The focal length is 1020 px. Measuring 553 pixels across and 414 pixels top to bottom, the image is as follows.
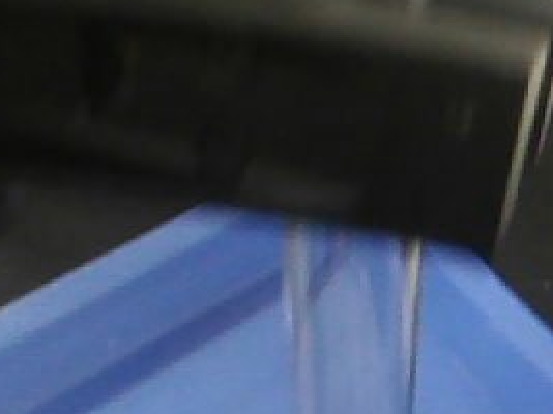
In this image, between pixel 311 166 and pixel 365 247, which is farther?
pixel 365 247

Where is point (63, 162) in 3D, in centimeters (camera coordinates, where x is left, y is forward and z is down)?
(2.2, 11.3, -0.5)

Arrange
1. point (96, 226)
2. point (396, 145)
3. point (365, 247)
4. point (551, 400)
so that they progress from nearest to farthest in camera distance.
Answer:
1. point (396, 145)
2. point (365, 247)
3. point (551, 400)
4. point (96, 226)

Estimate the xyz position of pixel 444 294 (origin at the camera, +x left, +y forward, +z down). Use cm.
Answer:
(-6.5, 39.3, 3.4)

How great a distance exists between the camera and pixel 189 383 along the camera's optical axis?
39.0 cm

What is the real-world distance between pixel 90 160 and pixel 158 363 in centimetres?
28.7

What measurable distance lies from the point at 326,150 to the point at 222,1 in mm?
17

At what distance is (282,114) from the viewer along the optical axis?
0.339 ft

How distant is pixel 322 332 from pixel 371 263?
0.67 inches

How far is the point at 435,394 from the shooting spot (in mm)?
388

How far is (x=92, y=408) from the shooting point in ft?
1.241

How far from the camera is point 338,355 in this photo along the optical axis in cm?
17.1

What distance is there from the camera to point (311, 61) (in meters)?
0.100

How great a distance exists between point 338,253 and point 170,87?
0.056 m

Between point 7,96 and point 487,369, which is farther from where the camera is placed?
point 487,369

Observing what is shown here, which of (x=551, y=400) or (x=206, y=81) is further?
(x=551, y=400)

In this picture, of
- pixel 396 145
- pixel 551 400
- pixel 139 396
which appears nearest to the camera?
pixel 396 145

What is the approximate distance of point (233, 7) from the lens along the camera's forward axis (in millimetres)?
100

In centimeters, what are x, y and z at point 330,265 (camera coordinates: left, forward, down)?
(-0.8, 15.6, 0.9)

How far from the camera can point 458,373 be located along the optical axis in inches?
15.05

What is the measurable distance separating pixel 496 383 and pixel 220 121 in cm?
29.1

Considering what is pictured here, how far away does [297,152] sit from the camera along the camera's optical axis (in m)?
0.105
